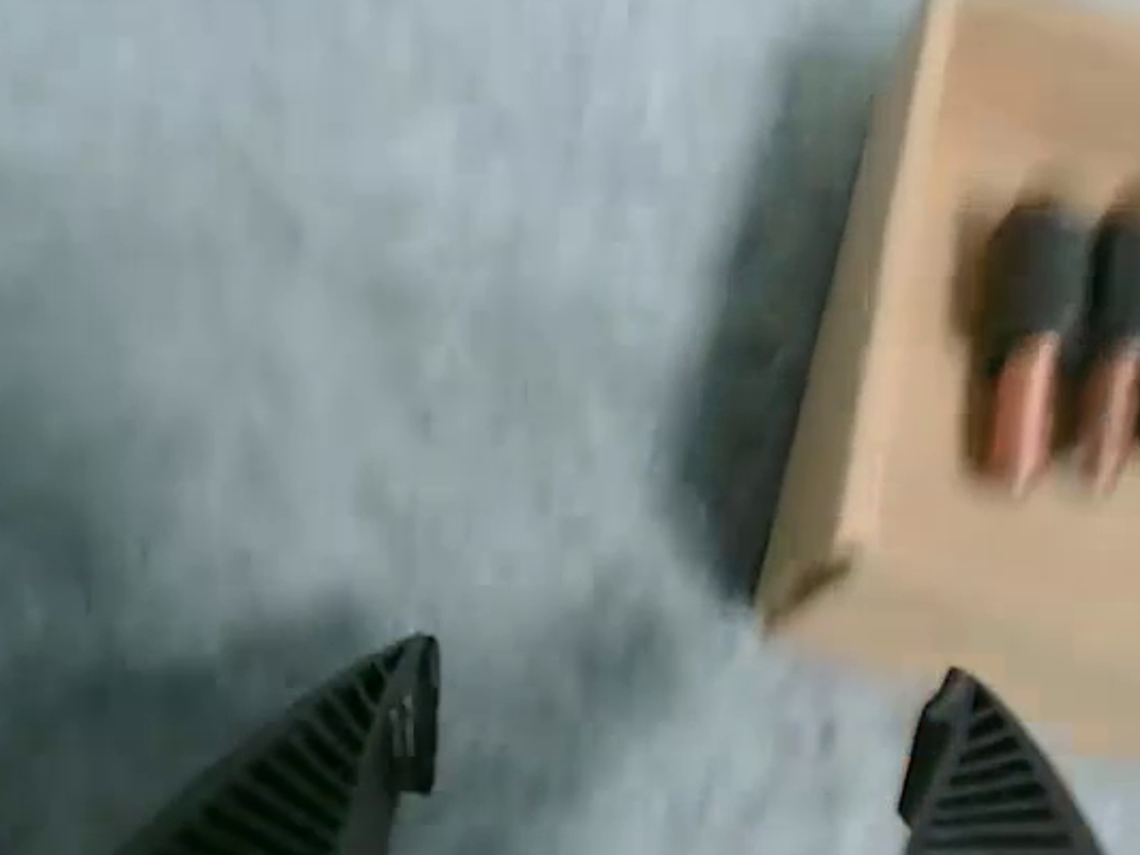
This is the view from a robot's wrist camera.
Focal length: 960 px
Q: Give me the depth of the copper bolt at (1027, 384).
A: 18.3 cm
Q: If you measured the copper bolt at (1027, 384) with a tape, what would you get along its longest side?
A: 3.1 cm
